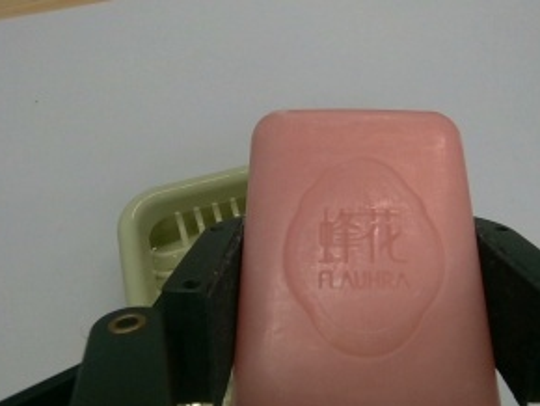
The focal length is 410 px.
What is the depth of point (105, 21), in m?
0.288
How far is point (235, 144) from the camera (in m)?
0.239
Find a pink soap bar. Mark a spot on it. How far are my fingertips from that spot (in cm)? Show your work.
Where the fingertips would meet: at (345, 250), depth ≈ 11.4 cm
Pink soap bar: at (364, 367), depth ≈ 6.8 cm
Forward = object depth − fingertip depth = 6.8 − 11.4 = -4.6 cm
Right of the fingertips ≈ -0.1 cm
Down from the fingertips ≈ 1.7 cm
Total distance = √(forward² + right² + down²) = √((-4.6)² + (-0.1)² + 1.7²) = 4.9 cm
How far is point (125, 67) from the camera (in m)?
0.265
